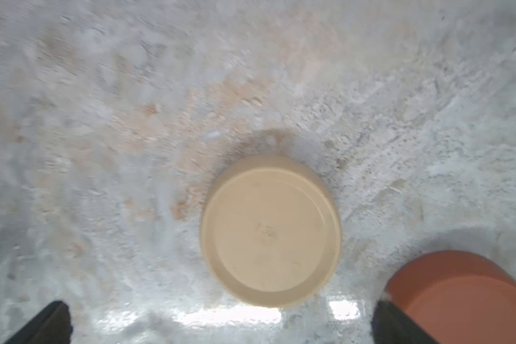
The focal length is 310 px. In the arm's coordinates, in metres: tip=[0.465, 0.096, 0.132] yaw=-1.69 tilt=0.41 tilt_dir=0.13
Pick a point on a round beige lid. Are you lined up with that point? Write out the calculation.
Round beige lid: at (270, 231)
Going straight down, the gripper lands at: (245, 219)
Gap right in the image ≈ 0.015 m
Gap up in the image ≈ -0.005 m
Image right, in the arm's axes = (cos(yaw), sin(yaw)) = (cos(-1.69), sin(-1.69)) = (-0.119, -0.993)
Image up, in the arm's axes = (-sin(yaw), cos(yaw)) = (0.993, -0.119)
Move = gap right × image right + gap up × image up = 0.015 × (-0.119, -0.993) + (-0.005) × (0.993, -0.119) = (-0.007, -0.014) m
Target = tip + move = (0.465, 0.096) + (-0.007, -0.014) = (0.458, 0.082) m
Length of the move = √((-0.007)² + (-0.014)²) = 0.016 m
Lined up (within 0.02 m)? 0.016 < 0.02, so yes
